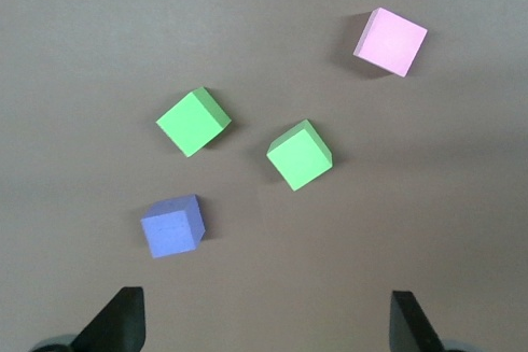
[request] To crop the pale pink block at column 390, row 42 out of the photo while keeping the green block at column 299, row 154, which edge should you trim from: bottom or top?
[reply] top
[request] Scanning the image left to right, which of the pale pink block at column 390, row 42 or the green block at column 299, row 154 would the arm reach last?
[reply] the pale pink block
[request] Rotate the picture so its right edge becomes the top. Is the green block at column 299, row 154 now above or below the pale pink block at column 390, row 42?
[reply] below
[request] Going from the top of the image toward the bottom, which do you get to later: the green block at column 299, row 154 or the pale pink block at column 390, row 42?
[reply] the green block
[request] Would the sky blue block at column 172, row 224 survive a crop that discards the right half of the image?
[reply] yes
